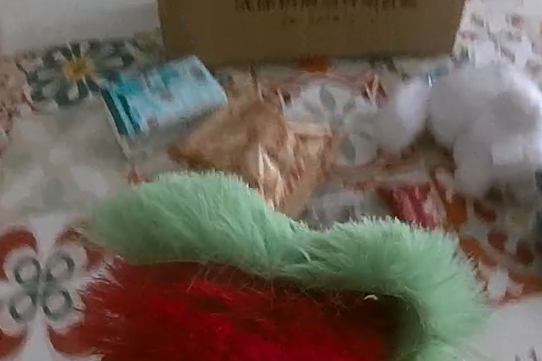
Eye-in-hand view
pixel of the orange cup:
Not in the image
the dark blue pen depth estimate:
No dark blue pen in this image
